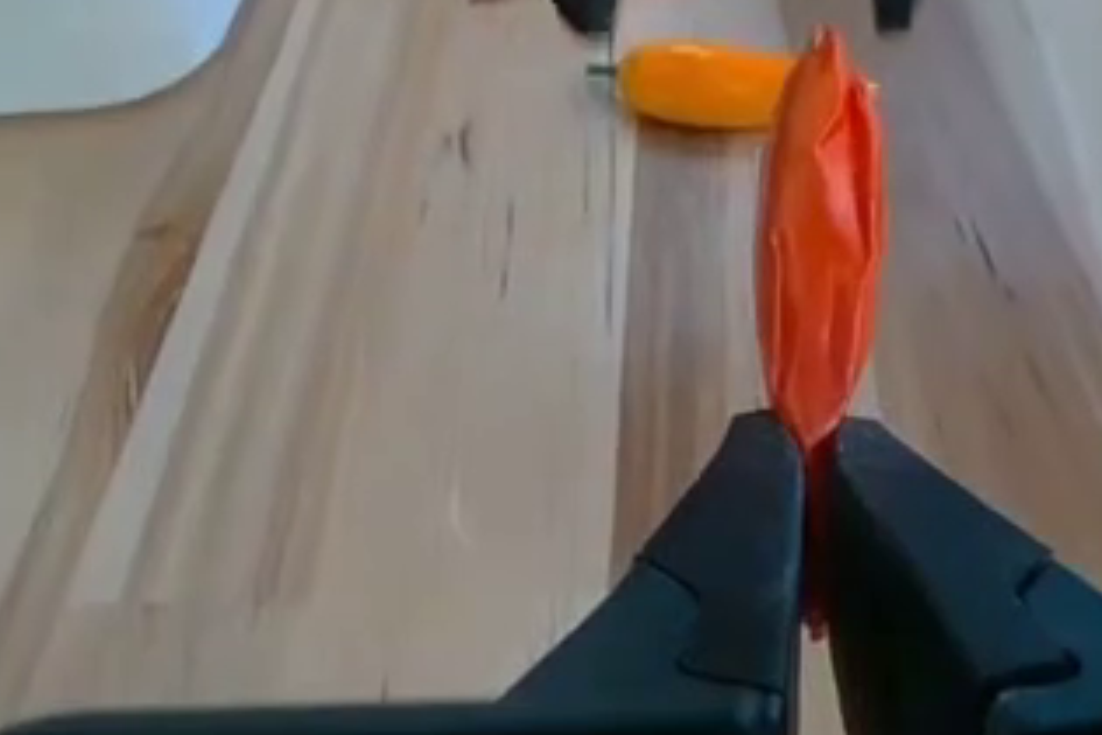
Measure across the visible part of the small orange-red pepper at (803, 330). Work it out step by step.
True span ≈ 1.1 cm
Endpoints: (761, 327), (872, 336)
Apparent span = sqrt((872 - 761)^2 + (336 - 327)^2) = 111 px
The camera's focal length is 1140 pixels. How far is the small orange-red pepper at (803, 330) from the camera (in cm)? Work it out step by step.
Distance = focal length * true span / apparent span = 1140 * 1.1 / 111 = 11.3 cm
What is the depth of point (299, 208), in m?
0.234
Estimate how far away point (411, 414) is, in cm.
19.8
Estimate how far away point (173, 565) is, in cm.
18.2
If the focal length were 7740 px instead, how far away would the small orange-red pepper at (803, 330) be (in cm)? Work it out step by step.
Distance = focal length * true span / apparent span = 7740 * 1.1 / 111 = 76.7 cm
